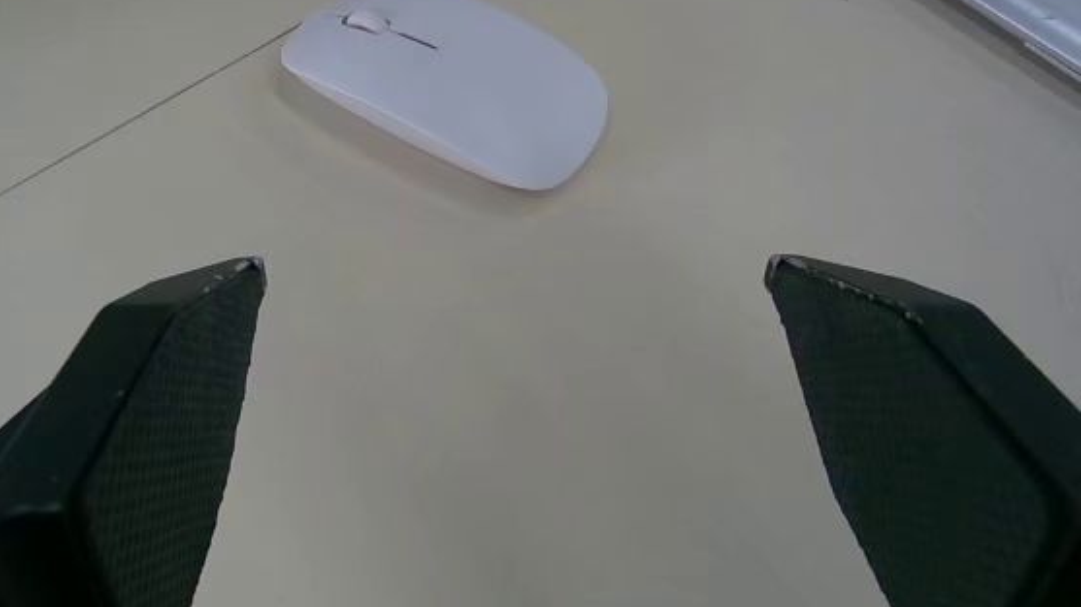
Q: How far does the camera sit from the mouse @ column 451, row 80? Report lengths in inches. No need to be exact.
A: About 10 in
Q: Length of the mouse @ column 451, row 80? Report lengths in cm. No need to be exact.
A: About 11 cm
